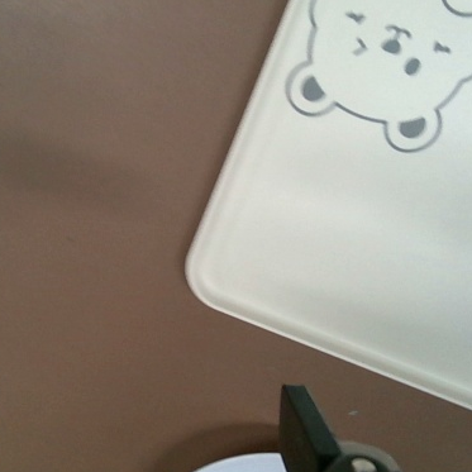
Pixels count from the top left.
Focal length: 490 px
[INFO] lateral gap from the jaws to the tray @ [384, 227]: right by 16.3 cm
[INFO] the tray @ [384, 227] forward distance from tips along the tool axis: 18.5 cm
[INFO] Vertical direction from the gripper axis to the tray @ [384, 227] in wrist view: up
